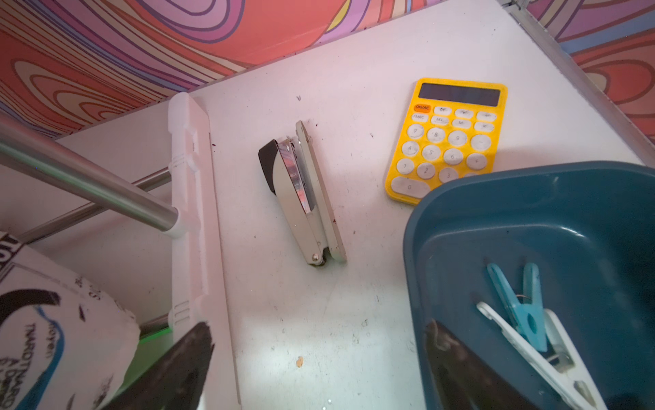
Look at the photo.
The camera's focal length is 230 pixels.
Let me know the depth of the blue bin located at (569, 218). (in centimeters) Somewhere near 17.8 centimeters.
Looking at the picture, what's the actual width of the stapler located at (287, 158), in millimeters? About 50 millimeters, judging by the image.
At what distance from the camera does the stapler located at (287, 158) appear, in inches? Somewhere near 9.9 inches.
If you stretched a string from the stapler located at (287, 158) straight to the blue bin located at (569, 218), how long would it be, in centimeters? About 24.6 centimeters apart.
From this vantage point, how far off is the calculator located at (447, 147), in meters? The camera is 0.225 meters from the calculator located at (447, 147).
